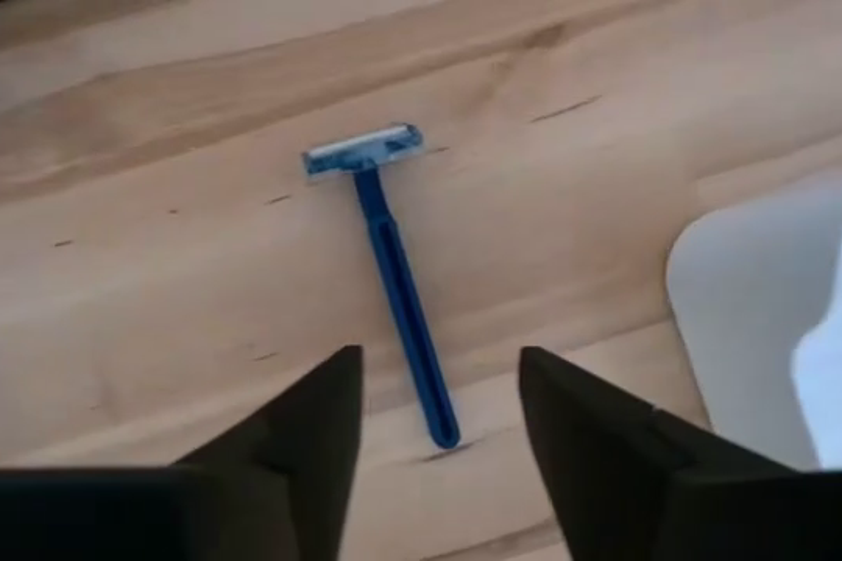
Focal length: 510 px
The approach depth from the fingertips to the blue-handled razor is about 3.3 inches.
The arm's lateral step to align the jaws with the blue-handled razor is 1.0 inches to the left.
In the camera picture, the jaws need to travel toward the blue-handled razor by going up.
